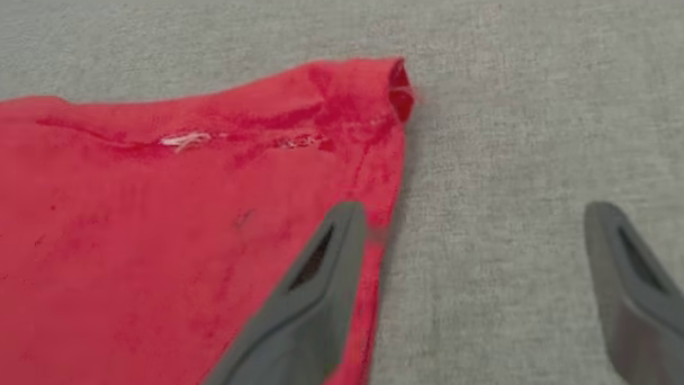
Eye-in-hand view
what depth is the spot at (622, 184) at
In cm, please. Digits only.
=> 13.8
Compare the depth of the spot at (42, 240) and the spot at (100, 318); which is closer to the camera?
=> spot at (100, 318)
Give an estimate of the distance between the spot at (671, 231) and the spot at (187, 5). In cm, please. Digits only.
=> 22.7
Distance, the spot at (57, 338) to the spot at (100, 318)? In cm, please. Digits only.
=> 1.3
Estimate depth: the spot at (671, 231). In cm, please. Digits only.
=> 12.7
